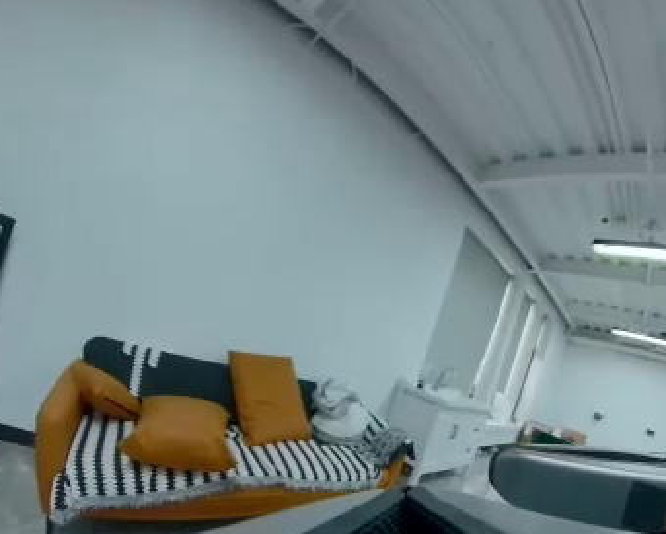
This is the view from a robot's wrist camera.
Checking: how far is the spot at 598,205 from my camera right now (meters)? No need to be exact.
2.06 m

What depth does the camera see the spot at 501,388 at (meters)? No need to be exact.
3.43 m

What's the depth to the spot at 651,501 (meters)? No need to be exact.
0.04 m

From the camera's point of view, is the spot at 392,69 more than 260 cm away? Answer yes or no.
no

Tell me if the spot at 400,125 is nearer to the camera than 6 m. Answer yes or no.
yes

